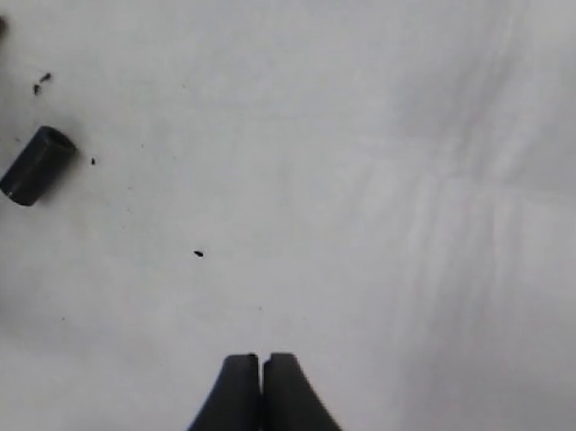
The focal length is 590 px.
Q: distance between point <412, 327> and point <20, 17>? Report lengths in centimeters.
22.0cm.
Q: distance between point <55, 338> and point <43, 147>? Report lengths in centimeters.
9.8cm.
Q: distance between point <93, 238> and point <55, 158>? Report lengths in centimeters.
4.2cm.
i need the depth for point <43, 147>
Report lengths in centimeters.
25.1cm.
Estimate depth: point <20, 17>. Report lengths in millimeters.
258mm.
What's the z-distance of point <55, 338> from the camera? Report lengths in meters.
0.286m.
